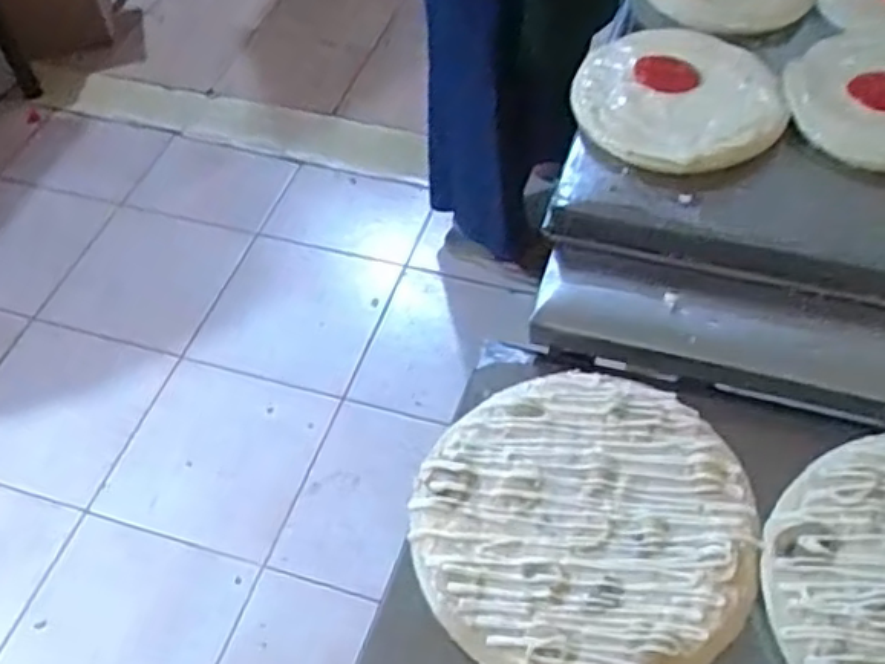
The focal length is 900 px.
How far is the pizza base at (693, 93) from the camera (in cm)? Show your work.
Endpoints: (570, 102), (785, 102)
Physical span ≈ 16.3 cm
Span in pixels = 785 - 570 = 215 px
Depth = focal length · physical span / span in pixels = 900 · 16.3 / 215 = 68.2 cm
